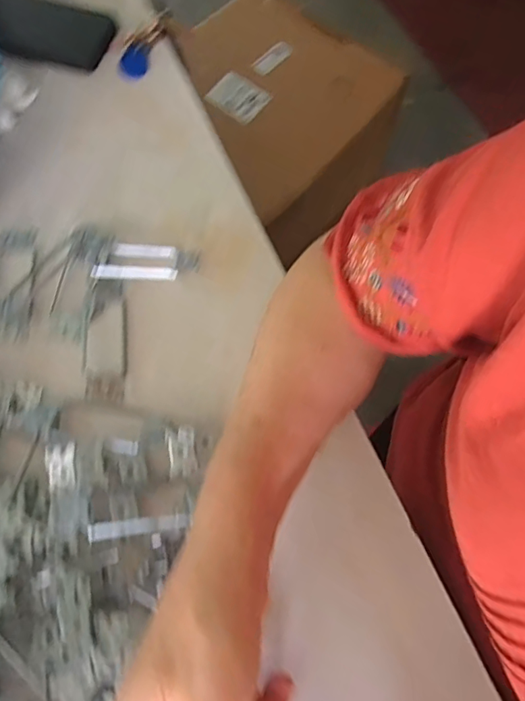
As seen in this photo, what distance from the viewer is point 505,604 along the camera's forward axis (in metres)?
0.256

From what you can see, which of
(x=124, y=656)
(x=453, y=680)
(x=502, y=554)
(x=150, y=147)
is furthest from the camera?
(x=150, y=147)

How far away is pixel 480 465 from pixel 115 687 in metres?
0.254

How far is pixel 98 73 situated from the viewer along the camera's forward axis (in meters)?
0.469

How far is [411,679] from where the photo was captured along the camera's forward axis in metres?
0.358

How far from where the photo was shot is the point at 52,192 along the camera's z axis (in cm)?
43.9

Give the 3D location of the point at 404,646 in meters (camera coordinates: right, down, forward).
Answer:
(0.097, 0.206, 0.363)

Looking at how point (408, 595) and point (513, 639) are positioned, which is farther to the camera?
point (408, 595)

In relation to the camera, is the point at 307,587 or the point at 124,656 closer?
the point at 124,656

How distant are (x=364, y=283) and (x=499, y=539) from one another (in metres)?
0.159

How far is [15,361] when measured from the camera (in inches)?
15.48

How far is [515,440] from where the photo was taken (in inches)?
9.33

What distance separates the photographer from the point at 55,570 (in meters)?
0.321

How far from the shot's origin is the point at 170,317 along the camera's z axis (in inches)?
16.03

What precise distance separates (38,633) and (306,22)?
1.079m

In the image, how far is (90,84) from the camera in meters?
0.465

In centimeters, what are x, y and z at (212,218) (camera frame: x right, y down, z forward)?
(-4.7, -12.2, 44.0)

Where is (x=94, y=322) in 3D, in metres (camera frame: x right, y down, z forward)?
(-0.141, -0.024, 0.393)

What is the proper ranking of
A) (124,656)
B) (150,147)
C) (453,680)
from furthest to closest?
(150,147), (453,680), (124,656)

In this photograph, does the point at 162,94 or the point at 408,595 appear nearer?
the point at 408,595

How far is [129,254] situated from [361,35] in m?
1.388

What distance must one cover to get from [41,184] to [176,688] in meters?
0.415

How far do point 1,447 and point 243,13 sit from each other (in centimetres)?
99.2
